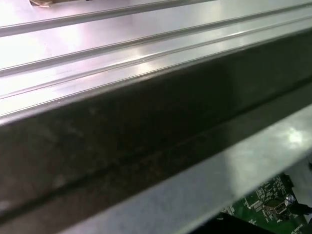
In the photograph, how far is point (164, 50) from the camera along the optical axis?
222 mm

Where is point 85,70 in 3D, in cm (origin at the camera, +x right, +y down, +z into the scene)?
(-6.9, -4.5, 19.3)

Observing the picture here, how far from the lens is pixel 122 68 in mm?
204

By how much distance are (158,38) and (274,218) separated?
8.92 inches

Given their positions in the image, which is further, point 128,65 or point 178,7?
point 178,7

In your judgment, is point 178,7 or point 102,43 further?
point 178,7

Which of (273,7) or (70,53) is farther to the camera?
(273,7)

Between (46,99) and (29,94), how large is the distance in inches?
0.55

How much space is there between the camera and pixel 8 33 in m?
0.180

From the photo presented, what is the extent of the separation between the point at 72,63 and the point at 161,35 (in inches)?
4.02

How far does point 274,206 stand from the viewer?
0.621 ft

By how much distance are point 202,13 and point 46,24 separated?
0.178 metres

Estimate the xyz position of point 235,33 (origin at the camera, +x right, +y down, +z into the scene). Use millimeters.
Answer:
(102, -107, 254)

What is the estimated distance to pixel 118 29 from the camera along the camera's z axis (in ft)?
0.700

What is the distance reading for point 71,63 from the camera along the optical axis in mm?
191

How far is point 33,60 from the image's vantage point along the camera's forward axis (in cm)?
18.1

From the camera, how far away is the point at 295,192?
0.746 ft
